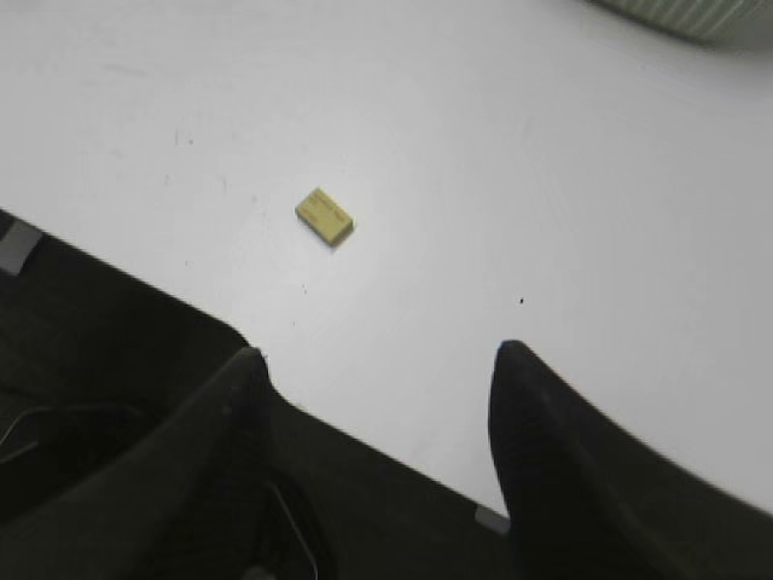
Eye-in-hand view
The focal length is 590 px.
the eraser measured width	23 mm
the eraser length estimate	36 mm
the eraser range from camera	368 mm
